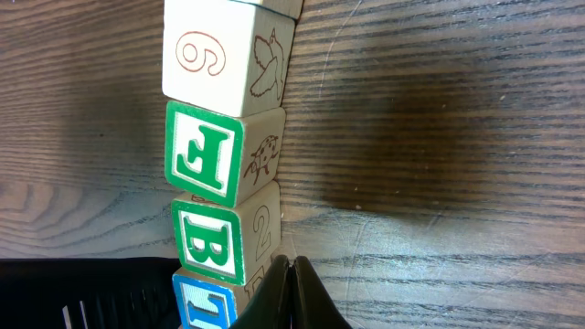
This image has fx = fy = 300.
Would shoving the printed symbol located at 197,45 rightward bring it closer to the middle of the picture?
Answer: Yes.
To crop the printed symbol out of the photo while keeping the number block located at 228,238, which edge should you trim from: top or bottom?
Answer: Top.
If the printed symbol were dragged vertically to the bottom of the photo, would the bottom-right quarter contain it?
Answer: No.
If this image were a map with north pointing down, which of the printed symbol or the number block located at 228,238 would lie further north?
Answer: The number block.
